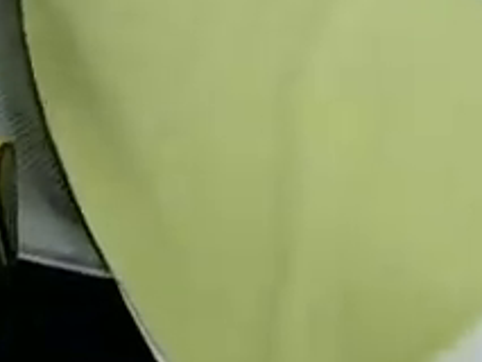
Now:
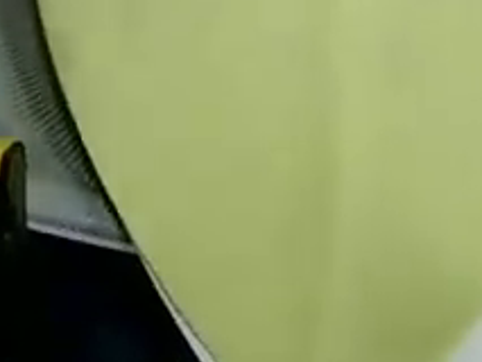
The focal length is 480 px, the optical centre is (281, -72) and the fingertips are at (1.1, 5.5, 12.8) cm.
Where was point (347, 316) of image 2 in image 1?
[313, 342]
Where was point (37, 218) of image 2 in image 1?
[24, 248]
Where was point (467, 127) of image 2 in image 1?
[436, 171]
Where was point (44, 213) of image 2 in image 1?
[29, 244]
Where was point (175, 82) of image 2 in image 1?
[154, 120]
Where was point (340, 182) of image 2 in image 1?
[311, 218]
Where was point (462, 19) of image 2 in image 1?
[436, 64]
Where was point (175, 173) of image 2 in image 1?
[151, 207]
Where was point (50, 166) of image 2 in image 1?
[35, 200]
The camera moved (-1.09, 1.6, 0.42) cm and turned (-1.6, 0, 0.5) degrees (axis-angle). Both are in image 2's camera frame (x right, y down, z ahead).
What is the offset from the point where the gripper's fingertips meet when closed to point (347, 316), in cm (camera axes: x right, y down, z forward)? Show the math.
Same point in image 1: (313, 342)
Lens distortion: too large to triangulate
Estimated depth: about 12.3 cm
Right of the camera: about 2.2 cm
Down from the camera: about 13.2 cm
From the fingertips = (right, down, depth) - fingertips = (2.2, 13.2, 12.3) - (1.1, 5.5, 12.8) = (1.1, 7.7, -0.5) cm
Would closing now pinch that exact spot? no
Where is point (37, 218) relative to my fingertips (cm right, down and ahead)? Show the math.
Same point in image 1: (24, 248)
Lens distortion: too large to triangulate
Estimated depth: about 13.8 cm
Right of the camera: about -9.1 cm
Down from the camera: about 10.8 cm
From the fingertips = (right, down, depth) - fingertips = (-9.1, 10.8, 13.8) - (1.1, 5.5, 12.8) = (-10.2, 5.3, 1.0) cm
Would closing now pinch that exact spot? no
